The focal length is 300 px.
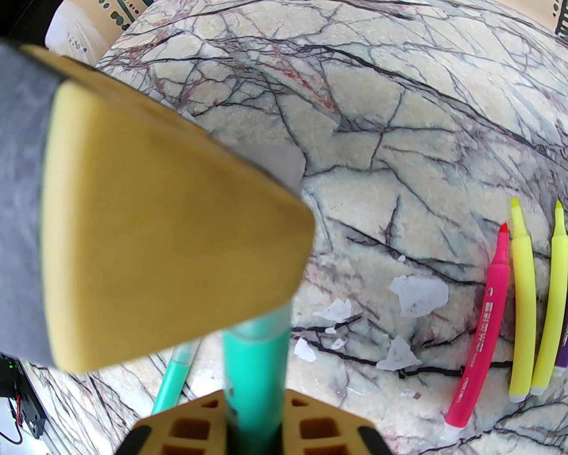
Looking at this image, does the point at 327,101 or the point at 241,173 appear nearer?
the point at 241,173

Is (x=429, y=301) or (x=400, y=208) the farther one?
(x=400, y=208)

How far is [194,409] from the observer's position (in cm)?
7.0

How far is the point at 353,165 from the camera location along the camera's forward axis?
185 millimetres

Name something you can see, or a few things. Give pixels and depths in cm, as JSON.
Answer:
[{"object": "green pen", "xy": [254, 355], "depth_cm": 5.4}]

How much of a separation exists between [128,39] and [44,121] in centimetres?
56.0

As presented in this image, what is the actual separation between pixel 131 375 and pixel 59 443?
0.206 metres

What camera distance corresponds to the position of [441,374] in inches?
4.96

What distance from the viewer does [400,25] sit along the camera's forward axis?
7.93 inches

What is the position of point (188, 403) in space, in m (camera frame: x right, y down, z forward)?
(-0.019, 0.049, 0.073)

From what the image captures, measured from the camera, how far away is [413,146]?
170 millimetres

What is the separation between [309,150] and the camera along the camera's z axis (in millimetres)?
201

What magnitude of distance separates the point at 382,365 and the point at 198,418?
0.389 feet

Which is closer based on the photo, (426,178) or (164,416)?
(164,416)

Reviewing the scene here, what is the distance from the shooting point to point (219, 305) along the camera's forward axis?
0.038 m

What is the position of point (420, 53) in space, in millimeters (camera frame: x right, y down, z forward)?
(139, -150, 186)

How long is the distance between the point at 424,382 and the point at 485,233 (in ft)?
0.310

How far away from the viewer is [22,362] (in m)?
0.287
